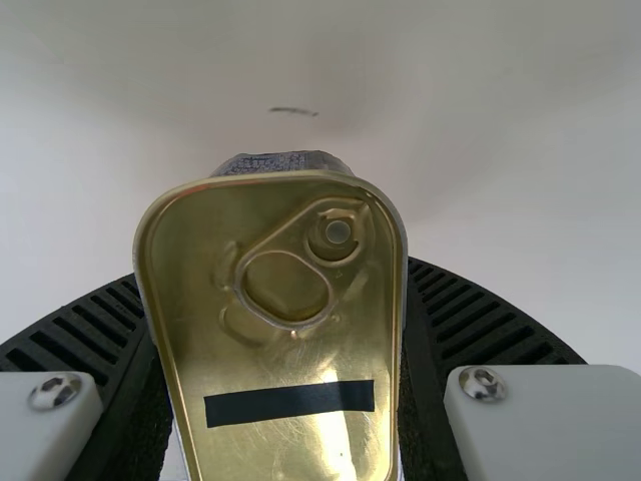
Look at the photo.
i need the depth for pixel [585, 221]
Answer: 20.2 cm.
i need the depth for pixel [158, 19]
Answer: 18.6 cm.
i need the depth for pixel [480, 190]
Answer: 20.1 cm.
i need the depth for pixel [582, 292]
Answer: 21.3 cm.
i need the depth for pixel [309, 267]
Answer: 8.1 cm.
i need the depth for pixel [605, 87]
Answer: 18.3 cm.
